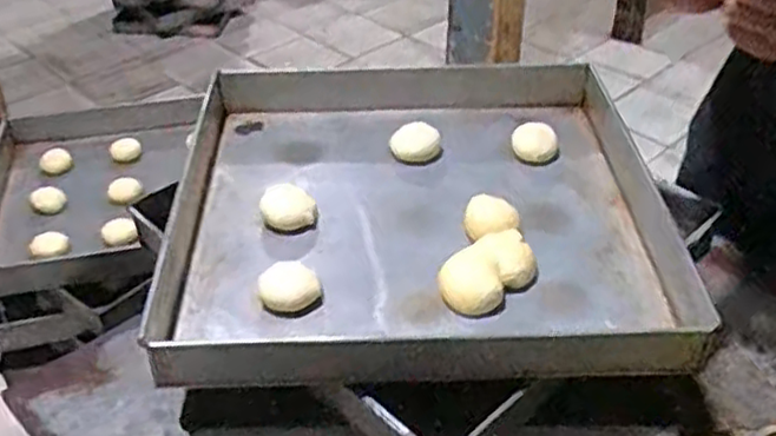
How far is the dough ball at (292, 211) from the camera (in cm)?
84.2
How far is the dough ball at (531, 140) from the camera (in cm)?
93.6
